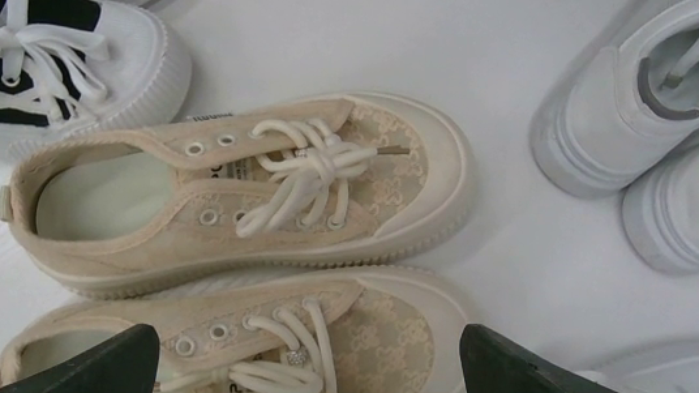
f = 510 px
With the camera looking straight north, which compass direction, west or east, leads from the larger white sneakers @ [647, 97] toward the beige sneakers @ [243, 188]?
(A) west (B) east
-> A
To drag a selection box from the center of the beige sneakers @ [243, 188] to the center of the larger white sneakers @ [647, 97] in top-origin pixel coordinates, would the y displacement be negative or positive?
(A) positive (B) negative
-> B
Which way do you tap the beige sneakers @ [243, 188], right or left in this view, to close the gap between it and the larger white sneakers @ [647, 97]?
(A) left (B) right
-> B
